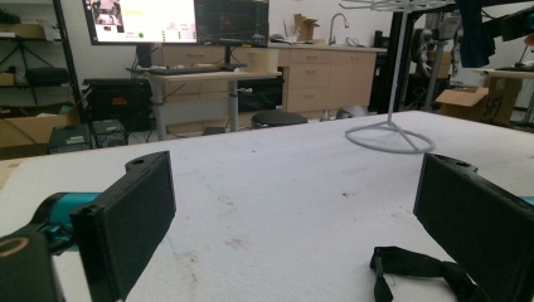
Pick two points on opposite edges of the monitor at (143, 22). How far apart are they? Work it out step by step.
True size ≈ 58.4 cm
Edge pixels: (87, 22), (194, 22)
Size in pixels = 194 - 87 = 107 px
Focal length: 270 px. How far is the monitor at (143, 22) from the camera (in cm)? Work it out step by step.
Depth = focal length × true size / size in pixels = 270 × 58.4 / 107 = 147.4 cm
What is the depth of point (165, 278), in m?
0.171
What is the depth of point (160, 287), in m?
0.164
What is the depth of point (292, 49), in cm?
284.4
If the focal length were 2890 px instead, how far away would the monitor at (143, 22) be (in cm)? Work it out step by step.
Depth = focal length × true size / size in pixels = 2890 × 58.4 / 107 = 1577.3 cm
